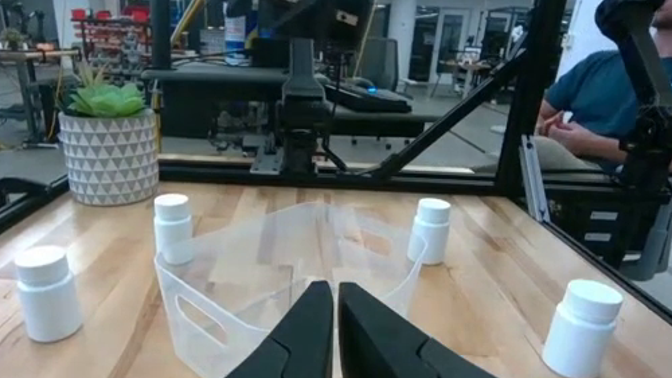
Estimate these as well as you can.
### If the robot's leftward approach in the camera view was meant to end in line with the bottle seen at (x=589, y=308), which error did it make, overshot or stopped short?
overshot

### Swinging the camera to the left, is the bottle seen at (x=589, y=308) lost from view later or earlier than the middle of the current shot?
earlier

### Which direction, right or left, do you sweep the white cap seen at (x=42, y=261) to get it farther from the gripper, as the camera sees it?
left

